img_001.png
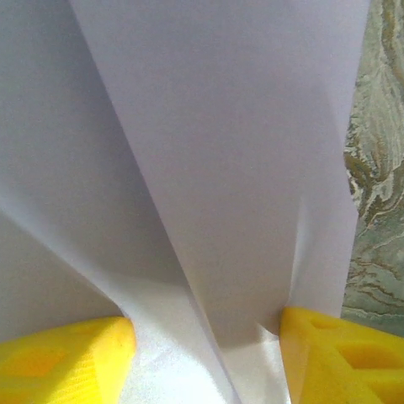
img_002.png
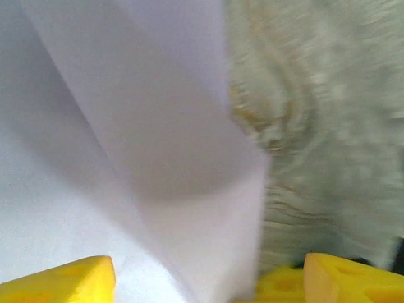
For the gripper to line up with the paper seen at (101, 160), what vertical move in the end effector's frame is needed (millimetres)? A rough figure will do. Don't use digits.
up nineteen millimetres
